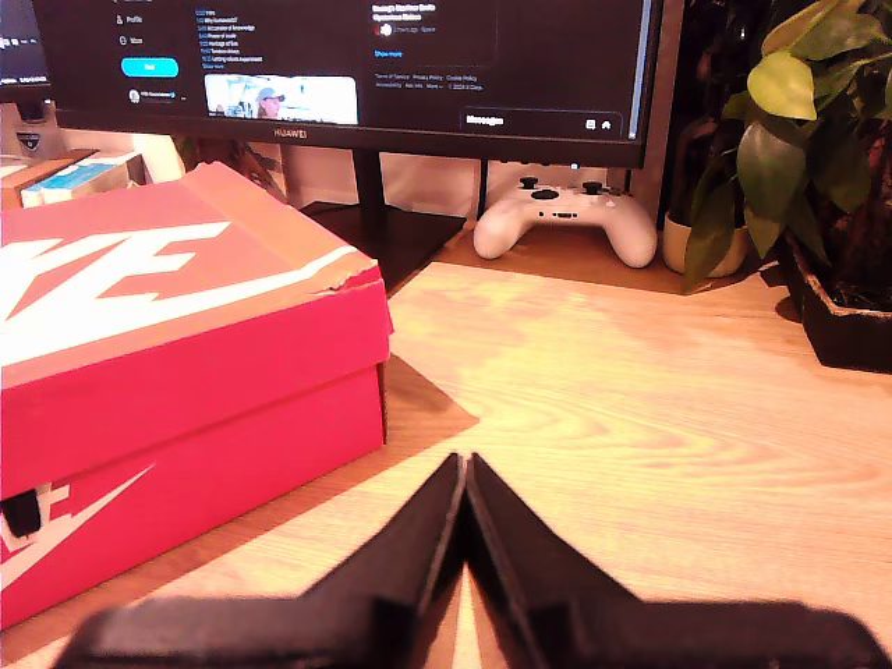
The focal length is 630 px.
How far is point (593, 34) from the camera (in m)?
0.395
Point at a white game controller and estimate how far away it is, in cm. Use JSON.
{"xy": [531, 205], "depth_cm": 57.1}
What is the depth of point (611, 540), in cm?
29.0
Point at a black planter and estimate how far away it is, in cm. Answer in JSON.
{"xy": [850, 337], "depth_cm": 38.7}
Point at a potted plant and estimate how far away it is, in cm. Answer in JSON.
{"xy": [806, 177], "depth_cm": 39.0}
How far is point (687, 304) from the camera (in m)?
0.483
